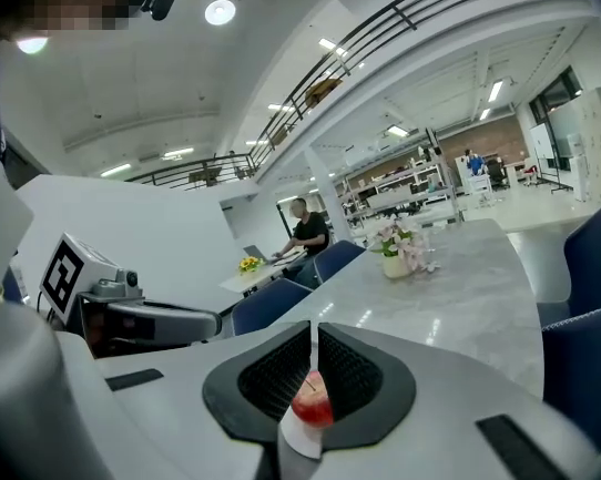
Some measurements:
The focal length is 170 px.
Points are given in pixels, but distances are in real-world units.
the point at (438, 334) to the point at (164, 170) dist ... 5.30m
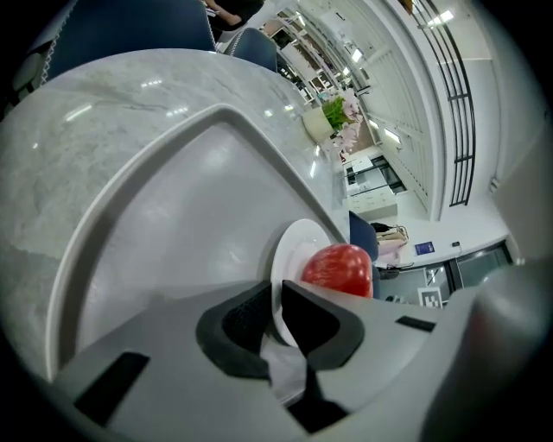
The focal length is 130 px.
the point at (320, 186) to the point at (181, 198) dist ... 0.32m
